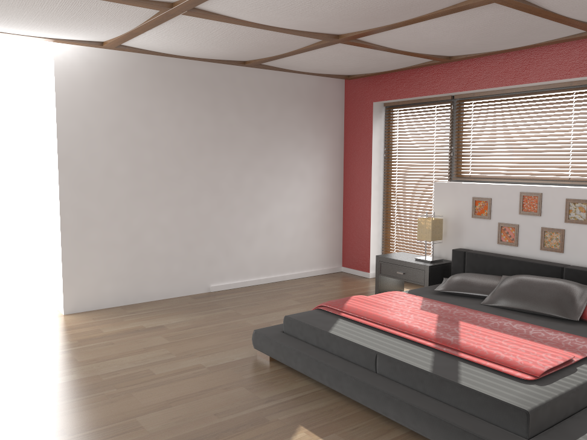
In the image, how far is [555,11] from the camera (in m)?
3.44

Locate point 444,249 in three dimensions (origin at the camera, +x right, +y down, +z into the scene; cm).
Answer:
(154, 30, 547)

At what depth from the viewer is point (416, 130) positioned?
6.04 metres

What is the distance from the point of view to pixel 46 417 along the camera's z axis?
116 inches

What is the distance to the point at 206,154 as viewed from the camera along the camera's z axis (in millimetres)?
5600

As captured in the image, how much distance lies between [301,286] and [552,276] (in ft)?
8.66

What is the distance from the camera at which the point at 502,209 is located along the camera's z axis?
16.2ft

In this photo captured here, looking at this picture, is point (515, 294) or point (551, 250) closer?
point (515, 294)

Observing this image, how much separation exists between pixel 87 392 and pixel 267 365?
1.16 m

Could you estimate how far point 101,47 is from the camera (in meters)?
4.53

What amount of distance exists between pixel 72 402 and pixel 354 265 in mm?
4172

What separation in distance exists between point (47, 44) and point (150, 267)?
2.26 meters

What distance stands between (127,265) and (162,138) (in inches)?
51.0

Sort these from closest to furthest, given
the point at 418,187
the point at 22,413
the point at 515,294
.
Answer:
the point at 22,413
the point at 515,294
the point at 418,187

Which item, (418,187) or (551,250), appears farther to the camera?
(418,187)

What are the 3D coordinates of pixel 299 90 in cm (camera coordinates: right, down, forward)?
(7, -152, 624)

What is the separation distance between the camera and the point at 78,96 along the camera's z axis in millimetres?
4785

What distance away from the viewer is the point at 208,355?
3.88 meters

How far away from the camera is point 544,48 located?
4.62 meters

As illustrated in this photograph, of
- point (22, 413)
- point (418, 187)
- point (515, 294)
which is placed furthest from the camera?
point (418, 187)

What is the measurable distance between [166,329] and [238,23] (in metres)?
2.50

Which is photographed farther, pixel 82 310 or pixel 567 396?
pixel 82 310

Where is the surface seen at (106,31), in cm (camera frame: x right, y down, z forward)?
(-138, -139, 394)
